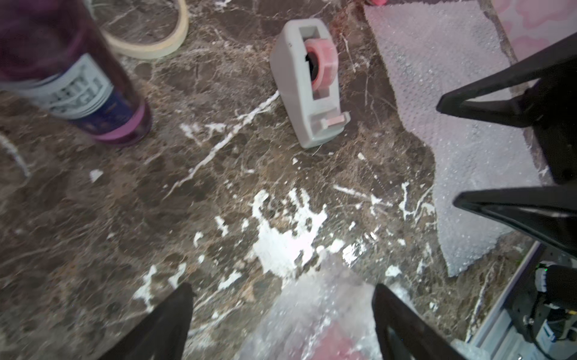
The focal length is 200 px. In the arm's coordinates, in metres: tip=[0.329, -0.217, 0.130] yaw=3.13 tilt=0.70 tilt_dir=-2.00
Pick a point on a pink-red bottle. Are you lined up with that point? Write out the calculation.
Pink-red bottle: pixel (61, 68)
Going straight down, the gripper lands at: (244, 251)
Error right in the picture ≈ -0.099 m
Error up in the picture ≈ 0.096 m
Picture right, in the arm's axes = (cos(yaw), sin(yaw)) = (cos(3.13), sin(3.13)) = (-1.000, 0.012)
Picture up, in the arm's axes = (-sin(yaw), cos(yaw)) = (-0.012, -1.000)
Move = error right × picture right + error up × picture up = -0.099 × (-1.000, 0.012) + 0.096 × (-0.012, -1.000) = (0.098, -0.097) m
Goal = tip + move = (0.329, -0.217) + (0.098, -0.097) = (0.427, -0.314) m
Distance to move = √(0.098² + (-0.097)²) = 0.138 m
Lined up (within 0.02 m)? 0.138 ≥ 0.02, so no
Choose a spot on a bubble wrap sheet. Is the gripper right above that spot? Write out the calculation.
Bubble wrap sheet: pixel (437, 43)
Going straight down, the gripper lands at: (244, 251)
Error right in the picture ≈ 0.314 m
Error up in the picture ≈ 0.301 m
Picture right, in the arm's axes = (cos(yaw), sin(yaw)) = (cos(3.13), sin(3.13)) = (-1.000, 0.012)
Picture up, in the arm's axes = (-sin(yaw), cos(yaw)) = (-0.012, -1.000)
Move = error right × picture right + error up × picture up = 0.314 × (-1.000, 0.012) + 0.301 × (-0.012, -1.000) = (-0.318, -0.297) m
Goal = tip + move = (0.329, -0.217) + (-0.318, -0.297) = (0.011, -0.514) m
Distance to move = √((-0.318)² + (-0.297)²) = 0.435 m
Lined up (within 0.02 m)? 0.435 ≥ 0.02, so no
